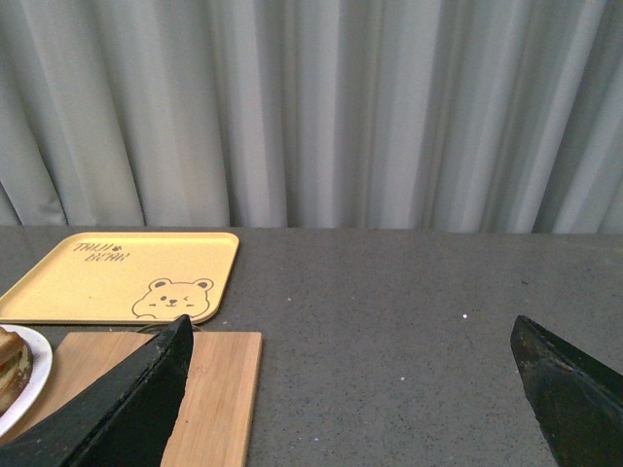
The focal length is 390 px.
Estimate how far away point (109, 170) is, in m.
0.681
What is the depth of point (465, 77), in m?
0.626
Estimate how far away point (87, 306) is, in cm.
54.3
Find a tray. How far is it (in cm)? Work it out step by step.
Pixel: (120, 277)
Endpoints: (21, 278), (227, 278)
Size in pixels = 227 - 21 = 206 px
True size ≈ 31.2 cm
Depth = focal length · true size / size in pixels = 390 · 31.2 / 206 = 59.1 cm
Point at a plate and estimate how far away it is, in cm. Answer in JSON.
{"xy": [37, 342], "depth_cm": 42.5}
